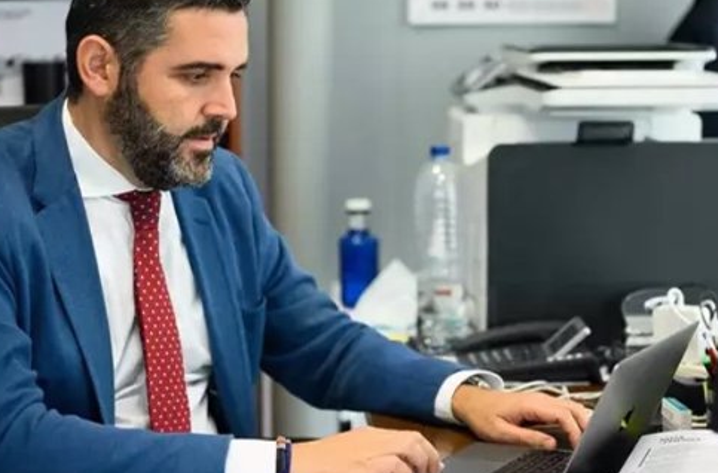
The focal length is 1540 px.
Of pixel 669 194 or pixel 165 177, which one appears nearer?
pixel 165 177

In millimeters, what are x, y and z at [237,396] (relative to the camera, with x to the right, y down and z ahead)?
(-156, 205, 1976)

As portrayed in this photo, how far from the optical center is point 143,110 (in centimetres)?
184

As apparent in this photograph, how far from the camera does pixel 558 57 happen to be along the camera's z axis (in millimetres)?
2688

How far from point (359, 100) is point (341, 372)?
5.00 ft

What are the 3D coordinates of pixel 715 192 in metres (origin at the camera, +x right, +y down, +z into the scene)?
(0.57, -0.07, 2.50)

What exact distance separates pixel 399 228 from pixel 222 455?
1972mm

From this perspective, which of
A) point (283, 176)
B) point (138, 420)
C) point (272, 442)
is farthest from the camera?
point (283, 176)

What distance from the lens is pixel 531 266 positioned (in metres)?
2.48

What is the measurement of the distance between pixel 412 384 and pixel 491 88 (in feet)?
3.54

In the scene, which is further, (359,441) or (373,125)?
(373,125)

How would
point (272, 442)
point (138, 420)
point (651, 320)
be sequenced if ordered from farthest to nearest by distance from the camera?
point (651, 320)
point (138, 420)
point (272, 442)

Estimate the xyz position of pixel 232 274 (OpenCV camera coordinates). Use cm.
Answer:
(-16, 5, 198)

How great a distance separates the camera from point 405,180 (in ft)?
11.4

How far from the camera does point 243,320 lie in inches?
78.8

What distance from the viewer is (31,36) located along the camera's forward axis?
3.24m

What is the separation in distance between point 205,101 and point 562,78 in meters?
0.92

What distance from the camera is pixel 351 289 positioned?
302 cm

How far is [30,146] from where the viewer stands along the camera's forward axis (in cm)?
184

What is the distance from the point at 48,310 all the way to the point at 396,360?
0.45 metres

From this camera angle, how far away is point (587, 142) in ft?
8.13

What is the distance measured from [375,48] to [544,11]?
38 centimetres

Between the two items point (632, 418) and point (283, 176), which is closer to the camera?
point (632, 418)
